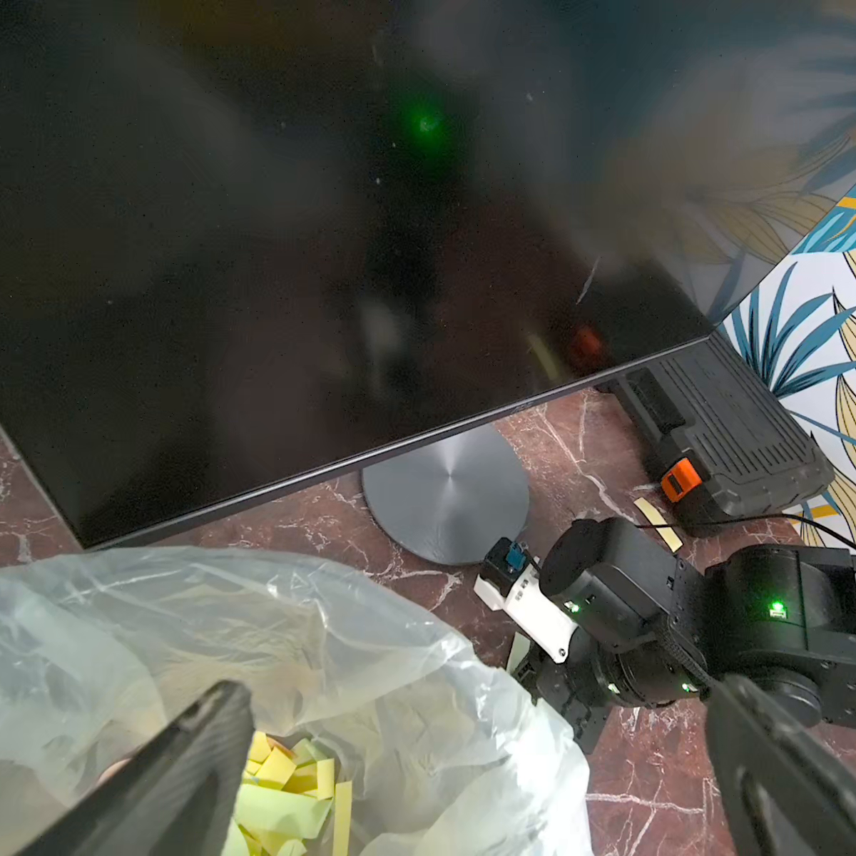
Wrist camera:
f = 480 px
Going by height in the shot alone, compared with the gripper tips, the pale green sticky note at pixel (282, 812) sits lower.
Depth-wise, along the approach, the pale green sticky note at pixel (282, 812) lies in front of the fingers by 102 millimeters.
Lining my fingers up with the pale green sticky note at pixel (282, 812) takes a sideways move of 122 millimeters to the left.
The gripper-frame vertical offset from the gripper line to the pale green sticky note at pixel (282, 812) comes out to 247 millimeters down.
